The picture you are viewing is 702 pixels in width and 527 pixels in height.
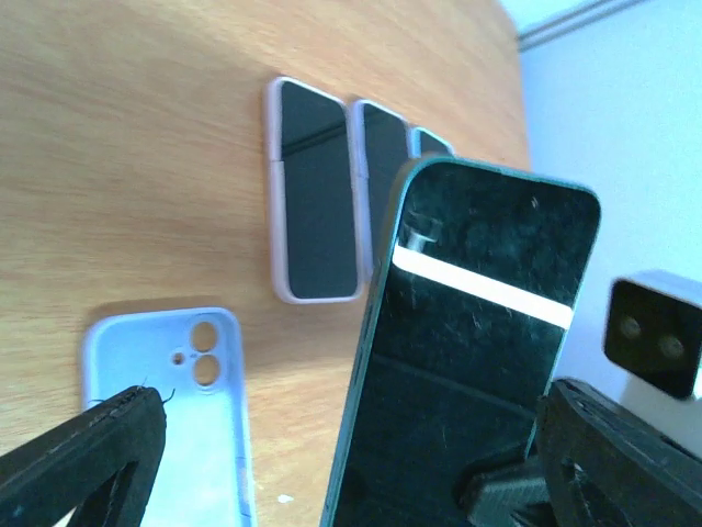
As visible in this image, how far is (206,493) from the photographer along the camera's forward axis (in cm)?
22.1

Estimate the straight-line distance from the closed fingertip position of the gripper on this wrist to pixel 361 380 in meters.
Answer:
0.034

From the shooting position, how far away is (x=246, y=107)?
271 millimetres

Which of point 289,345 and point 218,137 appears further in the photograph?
point 289,345

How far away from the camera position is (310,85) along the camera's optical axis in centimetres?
32.0

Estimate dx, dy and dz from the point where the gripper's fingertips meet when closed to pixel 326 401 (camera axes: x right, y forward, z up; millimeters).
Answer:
(-15, 198, -63)

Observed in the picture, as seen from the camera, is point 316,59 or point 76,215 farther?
point 316,59

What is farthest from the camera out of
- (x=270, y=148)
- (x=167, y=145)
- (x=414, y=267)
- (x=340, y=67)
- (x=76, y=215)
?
(x=340, y=67)

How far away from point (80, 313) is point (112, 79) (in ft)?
0.375

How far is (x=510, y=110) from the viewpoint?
66.6cm

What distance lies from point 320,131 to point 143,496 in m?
0.261

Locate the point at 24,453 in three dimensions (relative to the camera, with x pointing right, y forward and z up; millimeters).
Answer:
(-49, 65, -29)

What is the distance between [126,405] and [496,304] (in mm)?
101

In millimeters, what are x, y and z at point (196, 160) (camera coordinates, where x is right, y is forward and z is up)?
(-84, 240, 56)

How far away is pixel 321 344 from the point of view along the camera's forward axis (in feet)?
0.972

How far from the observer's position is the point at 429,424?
13.9 cm

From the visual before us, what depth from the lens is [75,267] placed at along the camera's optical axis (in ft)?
0.615

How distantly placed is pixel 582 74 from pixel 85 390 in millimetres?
811

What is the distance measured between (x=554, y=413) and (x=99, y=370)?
18.5cm

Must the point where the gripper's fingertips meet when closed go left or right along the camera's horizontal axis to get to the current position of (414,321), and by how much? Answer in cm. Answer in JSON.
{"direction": "right", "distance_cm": 1.9}

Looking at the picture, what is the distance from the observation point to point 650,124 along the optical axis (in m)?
0.638

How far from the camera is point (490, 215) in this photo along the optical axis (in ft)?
0.397

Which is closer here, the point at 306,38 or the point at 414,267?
the point at 414,267

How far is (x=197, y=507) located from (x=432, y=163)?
8.19 inches

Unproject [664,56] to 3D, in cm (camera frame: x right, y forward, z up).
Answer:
(47.2, 63.4, 30.3)

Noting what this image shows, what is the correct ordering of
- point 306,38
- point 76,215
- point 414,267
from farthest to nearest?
1. point 306,38
2. point 76,215
3. point 414,267

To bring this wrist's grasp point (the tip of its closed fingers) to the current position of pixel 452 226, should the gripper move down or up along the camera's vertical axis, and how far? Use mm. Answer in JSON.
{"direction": "up", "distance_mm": 43}
